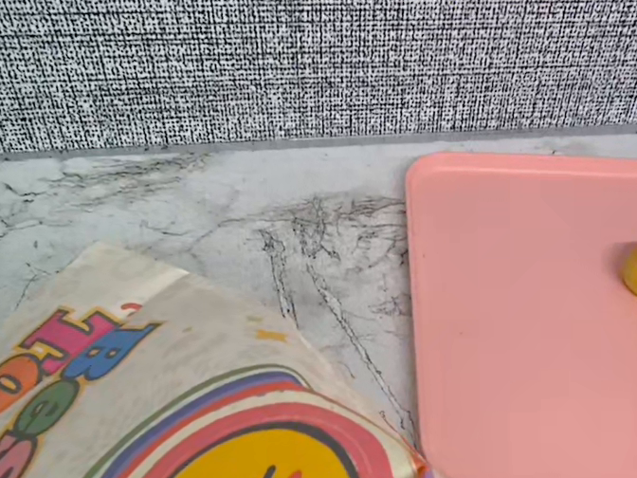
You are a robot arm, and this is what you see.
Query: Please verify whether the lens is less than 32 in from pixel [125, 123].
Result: Yes.
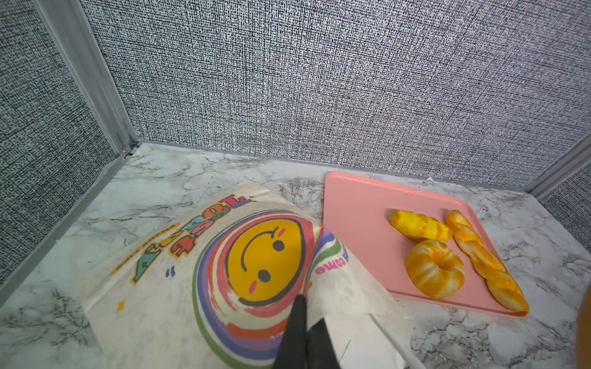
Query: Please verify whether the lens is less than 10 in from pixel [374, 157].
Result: No.
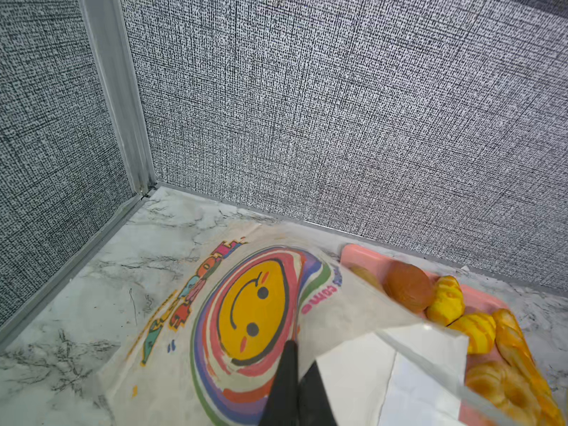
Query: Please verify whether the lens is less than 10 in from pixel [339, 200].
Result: No.
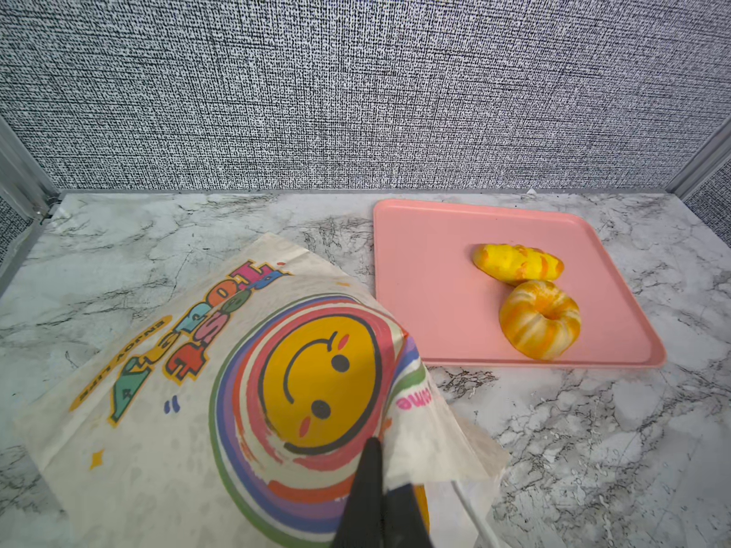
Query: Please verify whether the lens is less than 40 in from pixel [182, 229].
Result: Yes.
